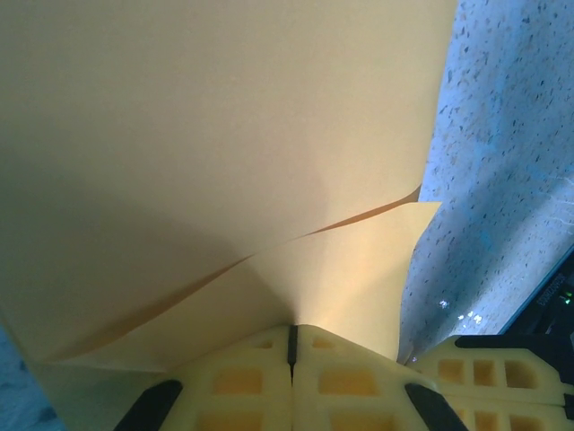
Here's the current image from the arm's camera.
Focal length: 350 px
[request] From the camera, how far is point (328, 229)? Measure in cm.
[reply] 8.7 cm
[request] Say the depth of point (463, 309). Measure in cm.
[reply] 18.4 cm
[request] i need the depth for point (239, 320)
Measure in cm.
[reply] 8.0 cm
